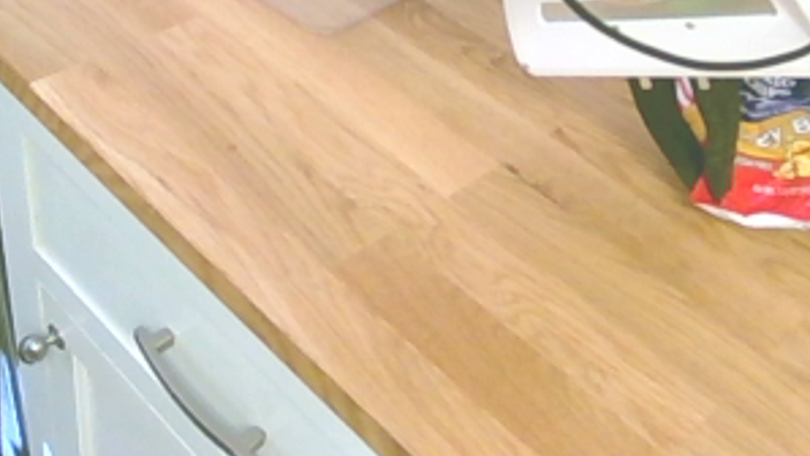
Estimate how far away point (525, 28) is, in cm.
64.6
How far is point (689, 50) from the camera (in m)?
0.584
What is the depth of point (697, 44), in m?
0.579
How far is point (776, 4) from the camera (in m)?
0.540
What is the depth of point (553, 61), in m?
0.648
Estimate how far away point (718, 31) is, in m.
0.566
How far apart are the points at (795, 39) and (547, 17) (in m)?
0.143
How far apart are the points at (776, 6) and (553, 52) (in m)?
0.141
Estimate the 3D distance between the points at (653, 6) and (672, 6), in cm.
1.1
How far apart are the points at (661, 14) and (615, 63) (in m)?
0.049
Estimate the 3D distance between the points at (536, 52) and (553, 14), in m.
0.031
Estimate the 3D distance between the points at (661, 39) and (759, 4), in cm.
6.0
